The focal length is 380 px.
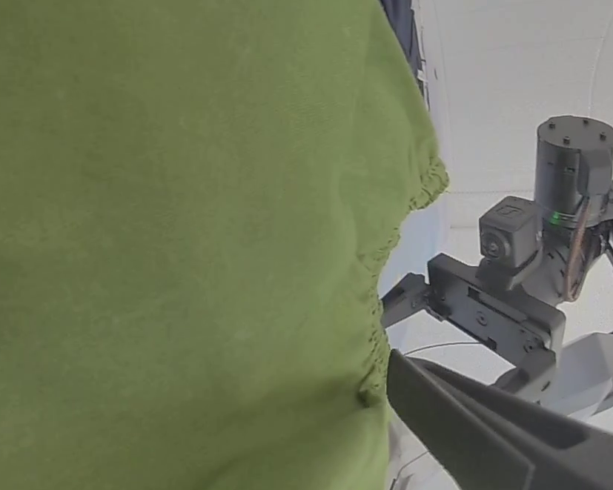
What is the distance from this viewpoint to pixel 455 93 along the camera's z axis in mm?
766

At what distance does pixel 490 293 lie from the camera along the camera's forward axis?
242 millimetres

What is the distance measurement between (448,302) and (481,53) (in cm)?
66.2

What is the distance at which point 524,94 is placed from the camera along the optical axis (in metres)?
0.713

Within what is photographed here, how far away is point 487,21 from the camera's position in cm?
69.1

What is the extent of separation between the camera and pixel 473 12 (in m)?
0.696

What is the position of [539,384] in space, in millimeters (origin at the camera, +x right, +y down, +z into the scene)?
(128, 78, 200)

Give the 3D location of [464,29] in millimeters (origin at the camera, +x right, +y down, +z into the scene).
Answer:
(348, -426, 714)

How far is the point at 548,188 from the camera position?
25.6 centimetres

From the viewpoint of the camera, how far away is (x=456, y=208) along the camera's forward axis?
0.841 meters

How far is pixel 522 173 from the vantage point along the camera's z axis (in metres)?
0.762

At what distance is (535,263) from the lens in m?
0.242

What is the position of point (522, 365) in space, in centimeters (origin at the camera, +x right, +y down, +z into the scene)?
(12.0, 6.8, 20.7)
